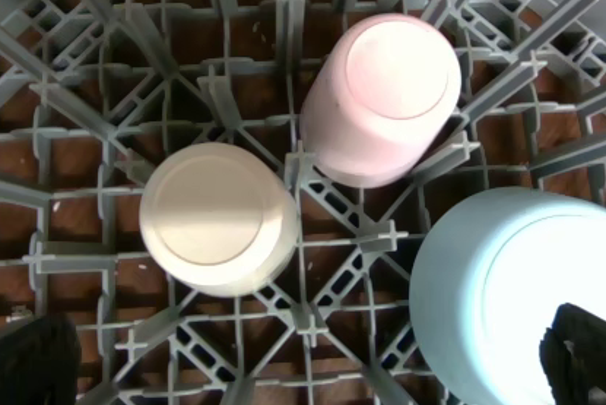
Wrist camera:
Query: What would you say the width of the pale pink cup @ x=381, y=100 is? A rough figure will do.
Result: Around 6 centimetres, I'd say.
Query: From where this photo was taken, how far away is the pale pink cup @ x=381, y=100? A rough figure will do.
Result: Roughly 20 centimetres.
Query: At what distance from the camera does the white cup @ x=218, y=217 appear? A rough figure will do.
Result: Around 19 centimetres.
